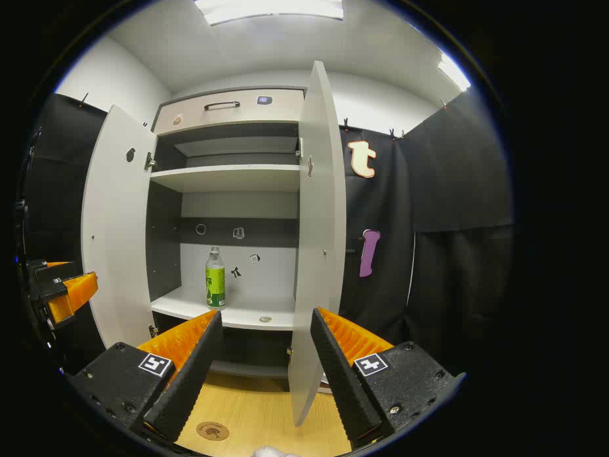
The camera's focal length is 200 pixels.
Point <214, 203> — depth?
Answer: 74.7 cm from the camera.
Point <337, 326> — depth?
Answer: 11.7 cm from the camera.
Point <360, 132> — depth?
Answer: 109.3 cm from the camera.
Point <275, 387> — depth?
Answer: 45.1 cm from the camera.
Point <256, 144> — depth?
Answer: 66.3 cm from the camera.
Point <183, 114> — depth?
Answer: 43.6 cm from the camera.
